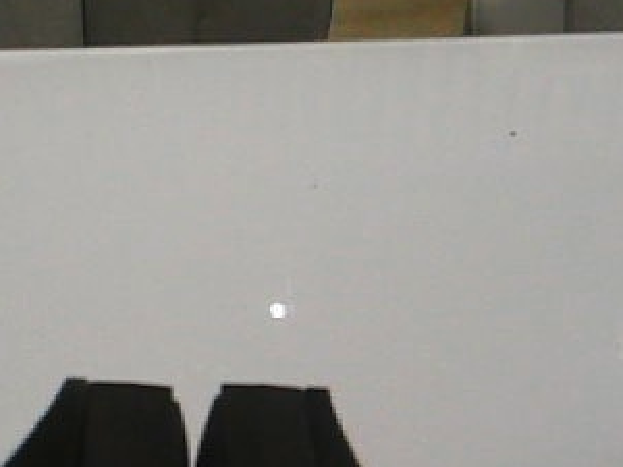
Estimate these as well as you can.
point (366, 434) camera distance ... 47 cm
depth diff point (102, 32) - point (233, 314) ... 58 cm
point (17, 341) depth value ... 51 cm
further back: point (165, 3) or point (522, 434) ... point (165, 3)
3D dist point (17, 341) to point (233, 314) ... 12 cm
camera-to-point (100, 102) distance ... 78 cm
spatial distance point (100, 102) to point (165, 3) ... 38 cm
